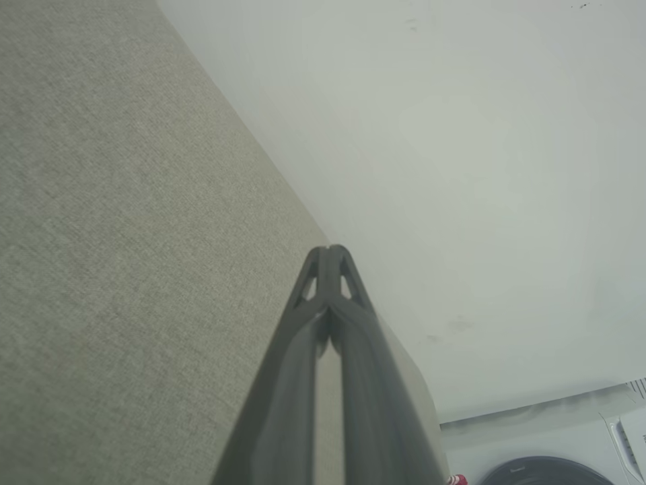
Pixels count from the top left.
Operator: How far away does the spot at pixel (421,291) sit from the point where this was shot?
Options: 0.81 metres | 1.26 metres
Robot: 0.81 metres
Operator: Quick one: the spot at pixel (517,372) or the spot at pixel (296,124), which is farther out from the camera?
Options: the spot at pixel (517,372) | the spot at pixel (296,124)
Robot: the spot at pixel (517,372)
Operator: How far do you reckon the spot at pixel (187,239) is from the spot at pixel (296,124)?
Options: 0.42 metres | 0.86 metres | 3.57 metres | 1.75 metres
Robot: 0.42 metres
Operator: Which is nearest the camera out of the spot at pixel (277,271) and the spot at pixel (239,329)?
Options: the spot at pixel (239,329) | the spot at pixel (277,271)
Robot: the spot at pixel (239,329)
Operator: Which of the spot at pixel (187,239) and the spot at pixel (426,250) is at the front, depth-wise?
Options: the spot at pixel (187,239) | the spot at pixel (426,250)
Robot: the spot at pixel (187,239)
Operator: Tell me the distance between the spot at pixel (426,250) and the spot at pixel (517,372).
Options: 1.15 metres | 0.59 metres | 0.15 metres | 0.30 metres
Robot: 0.59 metres
